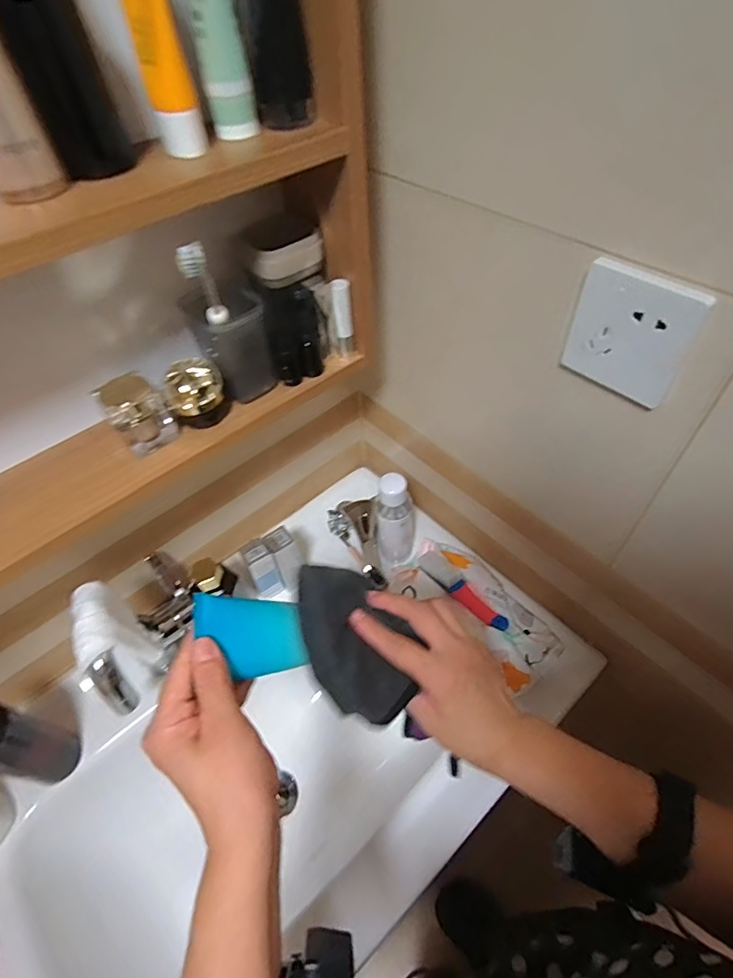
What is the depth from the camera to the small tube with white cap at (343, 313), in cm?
47.8
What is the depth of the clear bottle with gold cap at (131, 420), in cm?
43.0
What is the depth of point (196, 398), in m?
0.419
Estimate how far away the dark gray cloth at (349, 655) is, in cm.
38.3
